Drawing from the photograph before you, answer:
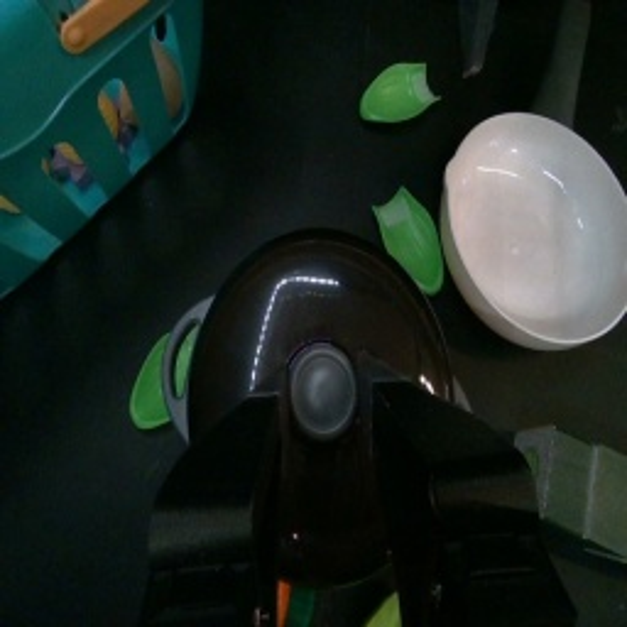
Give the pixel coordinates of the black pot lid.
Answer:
[319,395]

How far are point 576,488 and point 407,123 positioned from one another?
0.630 feet

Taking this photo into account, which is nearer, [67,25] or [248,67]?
[67,25]

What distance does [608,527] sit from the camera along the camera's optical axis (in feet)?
0.597

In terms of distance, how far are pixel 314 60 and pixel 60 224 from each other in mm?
181

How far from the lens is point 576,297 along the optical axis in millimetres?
232

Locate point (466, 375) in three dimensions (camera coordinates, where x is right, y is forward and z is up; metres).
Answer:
(0.091, 0.231, -0.027)

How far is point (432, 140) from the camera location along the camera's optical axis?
0.861 ft

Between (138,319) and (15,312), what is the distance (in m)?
0.070

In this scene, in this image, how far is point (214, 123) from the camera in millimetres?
254

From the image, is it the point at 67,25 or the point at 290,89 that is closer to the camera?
the point at 67,25

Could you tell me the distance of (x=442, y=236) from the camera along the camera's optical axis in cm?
23.2

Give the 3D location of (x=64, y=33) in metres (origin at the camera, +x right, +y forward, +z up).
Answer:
(-0.086, 0.131, 0.073)

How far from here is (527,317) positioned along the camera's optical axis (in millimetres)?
234

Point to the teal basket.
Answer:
(86, 111)

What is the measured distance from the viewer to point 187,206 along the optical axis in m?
0.241

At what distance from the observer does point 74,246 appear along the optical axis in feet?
0.758

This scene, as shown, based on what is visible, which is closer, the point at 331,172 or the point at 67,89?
the point at 67,89

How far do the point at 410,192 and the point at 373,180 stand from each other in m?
0.025
